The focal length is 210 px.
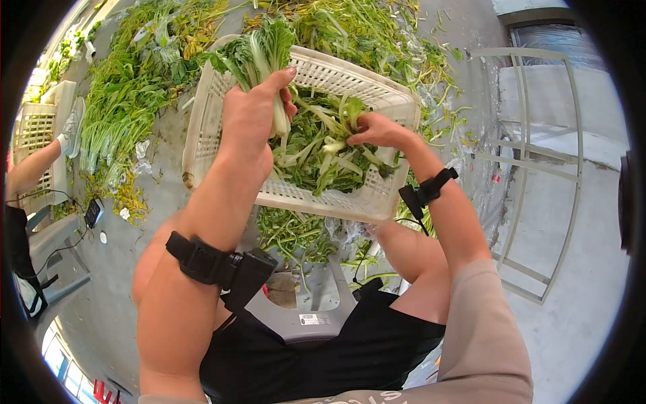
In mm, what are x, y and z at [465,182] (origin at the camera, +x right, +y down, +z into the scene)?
(859, -122, 1004)

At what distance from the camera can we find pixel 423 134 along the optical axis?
823 millimetres

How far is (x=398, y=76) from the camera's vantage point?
744 mm

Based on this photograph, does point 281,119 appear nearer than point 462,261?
Yes

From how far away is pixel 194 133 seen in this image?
35.4cm

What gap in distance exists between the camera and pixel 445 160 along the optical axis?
2.991 ft

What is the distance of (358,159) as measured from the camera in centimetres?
63.7

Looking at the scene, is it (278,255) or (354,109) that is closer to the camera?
(354,109)

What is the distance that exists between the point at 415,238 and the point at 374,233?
0.591ft

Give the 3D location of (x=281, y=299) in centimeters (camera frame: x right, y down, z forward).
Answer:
(-17.2, 42.0, 82.3)

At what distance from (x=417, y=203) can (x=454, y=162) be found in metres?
0.801

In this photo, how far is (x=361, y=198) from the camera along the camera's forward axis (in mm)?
680

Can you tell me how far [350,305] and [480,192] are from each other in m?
1.171

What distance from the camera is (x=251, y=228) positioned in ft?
2.413

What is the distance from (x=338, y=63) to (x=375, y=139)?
0.196 metres

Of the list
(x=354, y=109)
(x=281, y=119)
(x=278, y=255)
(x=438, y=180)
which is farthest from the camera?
(x=278, y=255)

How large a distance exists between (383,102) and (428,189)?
1.225 ft

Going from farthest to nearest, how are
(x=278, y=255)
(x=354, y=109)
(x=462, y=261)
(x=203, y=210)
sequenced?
(x=278, y=255), (x=354, y=109), (x=462, y=261), (x=203, y=210)

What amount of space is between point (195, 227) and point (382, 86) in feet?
1.619

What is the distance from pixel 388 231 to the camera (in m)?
0.580

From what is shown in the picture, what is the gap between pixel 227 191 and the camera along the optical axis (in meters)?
0.165

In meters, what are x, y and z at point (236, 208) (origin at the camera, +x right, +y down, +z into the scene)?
(-0.075, 0.005, 0.177)

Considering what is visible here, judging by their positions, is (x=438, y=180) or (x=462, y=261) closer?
(x=462, y=261)
